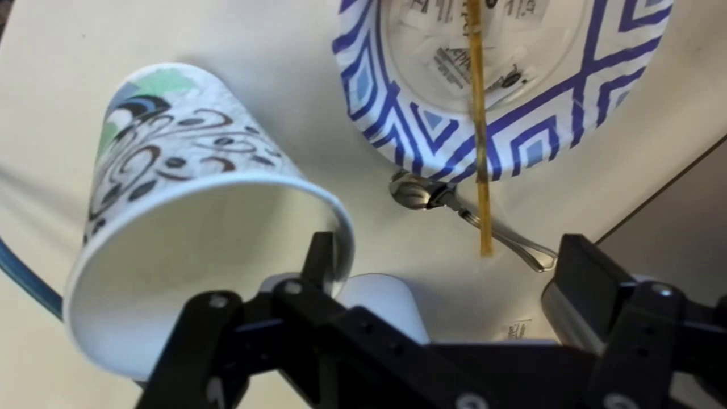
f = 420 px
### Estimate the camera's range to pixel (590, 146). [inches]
10.5 inches

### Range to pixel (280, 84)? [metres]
0.215 metres

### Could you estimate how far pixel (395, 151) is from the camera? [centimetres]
20.4 centimetres

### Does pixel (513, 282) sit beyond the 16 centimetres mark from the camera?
yes

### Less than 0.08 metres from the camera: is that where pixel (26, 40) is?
no

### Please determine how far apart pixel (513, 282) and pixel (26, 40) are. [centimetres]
33.7 centimetres

